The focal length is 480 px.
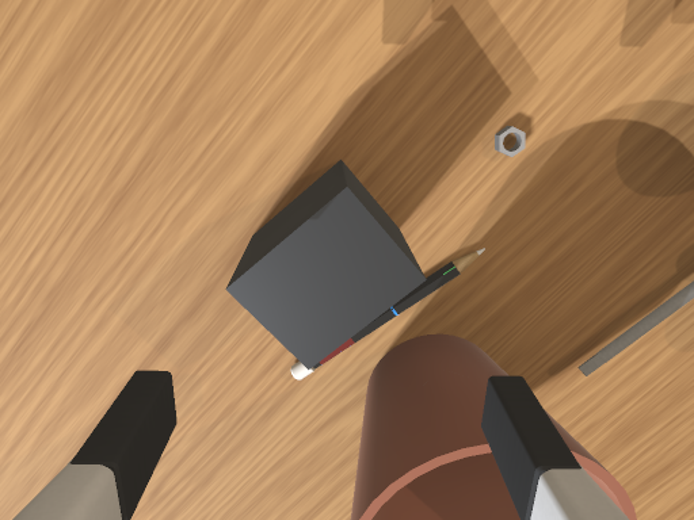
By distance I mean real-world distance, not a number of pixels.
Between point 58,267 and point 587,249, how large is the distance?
213 millimetres

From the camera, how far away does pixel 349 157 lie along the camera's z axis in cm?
17.8

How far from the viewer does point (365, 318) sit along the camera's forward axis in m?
0.14

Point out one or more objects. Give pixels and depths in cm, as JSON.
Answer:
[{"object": "pencil", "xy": [399, 309], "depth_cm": 19.3}, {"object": "cup", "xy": [438, 429], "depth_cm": 13.6}, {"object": "nut", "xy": [518, 144], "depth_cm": 17.7}, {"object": "block", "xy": [324, 267], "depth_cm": 13.5}]

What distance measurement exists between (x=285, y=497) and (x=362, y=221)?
0.544 ft

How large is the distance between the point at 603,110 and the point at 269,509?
0.23m

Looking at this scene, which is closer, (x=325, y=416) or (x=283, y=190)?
(x=283, y=190)

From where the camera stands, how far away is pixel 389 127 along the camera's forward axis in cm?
17.5

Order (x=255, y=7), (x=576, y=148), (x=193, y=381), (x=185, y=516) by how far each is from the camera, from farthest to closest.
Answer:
(x=185, y=516), (x=193, y=381), (x=576, y=148), (x=255, y=7)

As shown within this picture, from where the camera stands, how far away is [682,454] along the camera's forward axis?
234mm

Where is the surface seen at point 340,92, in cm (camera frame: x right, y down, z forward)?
(-0.2, -6.0, 17.1)

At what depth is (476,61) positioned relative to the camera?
169 mm

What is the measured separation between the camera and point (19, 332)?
197mm

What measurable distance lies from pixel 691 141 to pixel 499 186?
0.07m

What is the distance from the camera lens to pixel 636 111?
17.7 cm

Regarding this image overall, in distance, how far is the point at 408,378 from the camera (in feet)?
0.57

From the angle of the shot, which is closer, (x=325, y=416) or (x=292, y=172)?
(x=292, y=172)

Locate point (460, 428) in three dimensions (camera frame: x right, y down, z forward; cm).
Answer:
(3.2, 4.7, 13.3)
